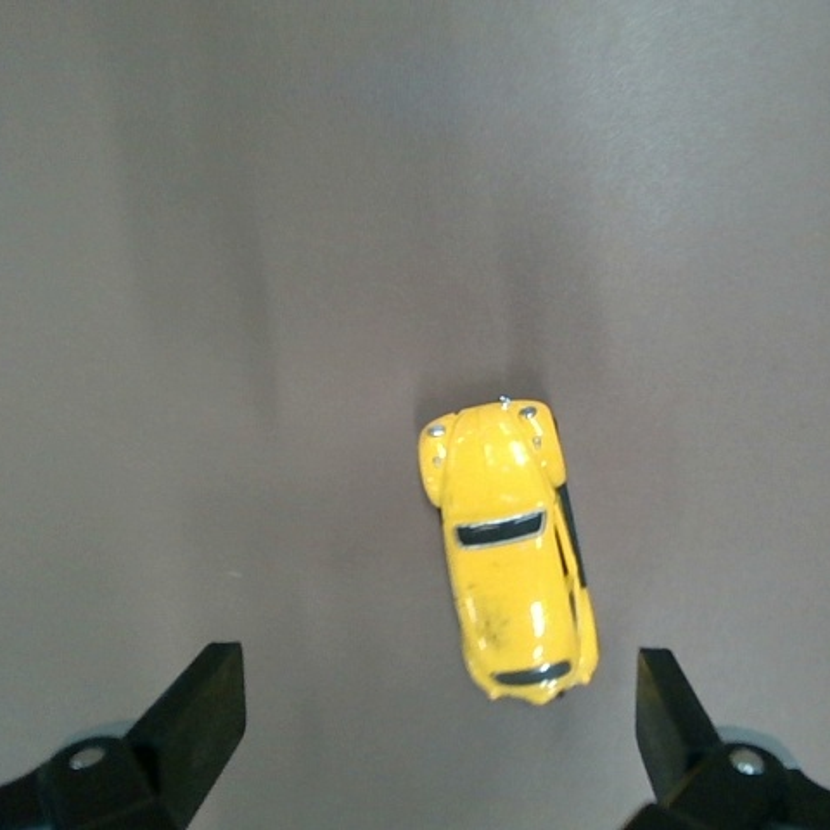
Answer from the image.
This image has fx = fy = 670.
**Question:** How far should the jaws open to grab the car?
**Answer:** 4.2 cm

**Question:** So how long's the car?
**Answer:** 10.1 cm

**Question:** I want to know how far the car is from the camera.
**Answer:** 20.8 cm

